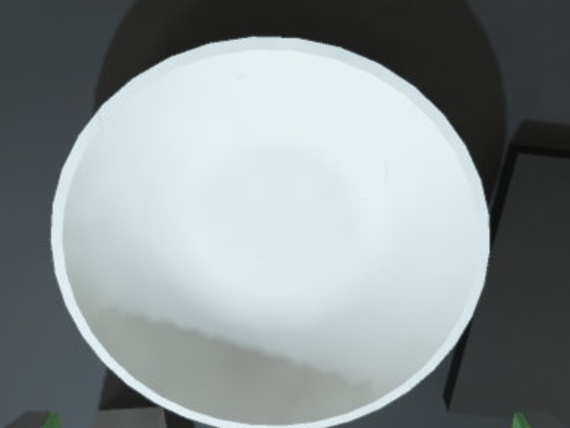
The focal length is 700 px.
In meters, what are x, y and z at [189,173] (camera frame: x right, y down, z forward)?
(-0.029, -0.012, 0.212)

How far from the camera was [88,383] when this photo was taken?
0.810 feet

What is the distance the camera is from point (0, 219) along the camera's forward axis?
0.731 ft

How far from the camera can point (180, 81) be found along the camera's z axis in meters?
0.18

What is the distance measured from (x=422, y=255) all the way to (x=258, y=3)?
3.42 inches

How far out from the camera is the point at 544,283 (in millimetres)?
219

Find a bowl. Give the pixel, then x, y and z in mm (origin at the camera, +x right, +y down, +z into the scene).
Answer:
(270,235), at (-5, 7, 220)

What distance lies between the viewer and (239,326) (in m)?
0.23

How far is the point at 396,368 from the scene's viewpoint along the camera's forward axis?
214 mm

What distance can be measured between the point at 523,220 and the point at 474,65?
48 millimetres

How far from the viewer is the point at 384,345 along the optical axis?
0.719ft

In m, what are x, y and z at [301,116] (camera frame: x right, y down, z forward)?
(0.005, -0.028, 0.203)

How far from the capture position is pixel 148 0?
0.20m
